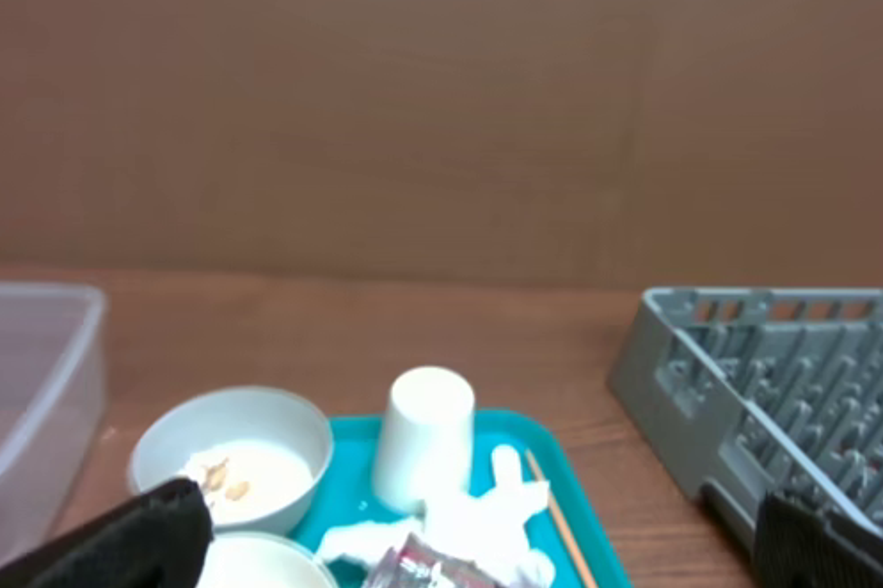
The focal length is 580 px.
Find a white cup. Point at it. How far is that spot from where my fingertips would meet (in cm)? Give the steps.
Where the fingertips would meet: at (476, 509), depth ≈ 9.5 cm
White cup: at (423, 455), depth ≈ 38.8 cm
Forward = object depth − fingertip depth = 38.8 − 9.5 = 29.3 cm
Right of the fingertips ≈ -3.9 cm
Down from the fingertips ≈ 6.7 cm
Distance = √(forward² + right² + down²) = √(29.3² + (-3.9)² + 6.7²) = 30.3 cm
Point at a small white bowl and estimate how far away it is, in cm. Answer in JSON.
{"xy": [262, 576], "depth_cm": 32.5}
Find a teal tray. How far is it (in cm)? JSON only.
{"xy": [345, 505], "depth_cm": 40.4}
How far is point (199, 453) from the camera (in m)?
0.409
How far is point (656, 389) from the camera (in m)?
0.515
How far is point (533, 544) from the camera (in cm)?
40.2
